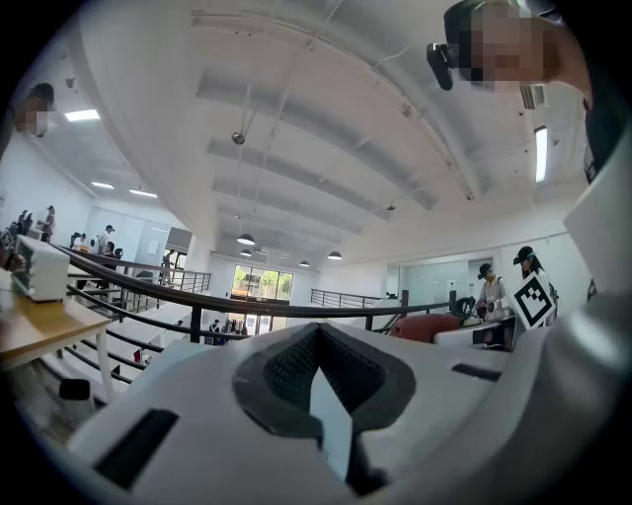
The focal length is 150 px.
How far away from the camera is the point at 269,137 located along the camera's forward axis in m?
2.377

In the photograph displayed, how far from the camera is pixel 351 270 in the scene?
5.854 meters

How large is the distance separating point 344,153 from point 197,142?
9.593 ft

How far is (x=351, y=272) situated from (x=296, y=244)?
2.702m

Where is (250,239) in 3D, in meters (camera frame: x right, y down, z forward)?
(-1.836, -0.294, 3.851)

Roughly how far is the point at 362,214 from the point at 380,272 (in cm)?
206.2

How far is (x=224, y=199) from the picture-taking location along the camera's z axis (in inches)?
164.35

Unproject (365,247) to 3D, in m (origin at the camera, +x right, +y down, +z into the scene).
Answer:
(1.757, -0.105, 5.299)

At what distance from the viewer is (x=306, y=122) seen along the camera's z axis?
194.7cm

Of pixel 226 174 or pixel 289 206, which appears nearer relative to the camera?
pixel 226 174

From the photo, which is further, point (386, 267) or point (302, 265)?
point (302, 265)

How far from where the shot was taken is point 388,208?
291.7cm

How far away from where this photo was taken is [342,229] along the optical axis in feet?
17.534

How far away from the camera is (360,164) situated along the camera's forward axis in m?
2.858

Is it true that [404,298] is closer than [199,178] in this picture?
No

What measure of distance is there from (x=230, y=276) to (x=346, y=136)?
256.95 inches

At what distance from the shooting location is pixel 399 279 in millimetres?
5015

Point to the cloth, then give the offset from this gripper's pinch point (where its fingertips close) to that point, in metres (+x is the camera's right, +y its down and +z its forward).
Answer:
[427, 326], offset (0.155, 0.062, 0.068)
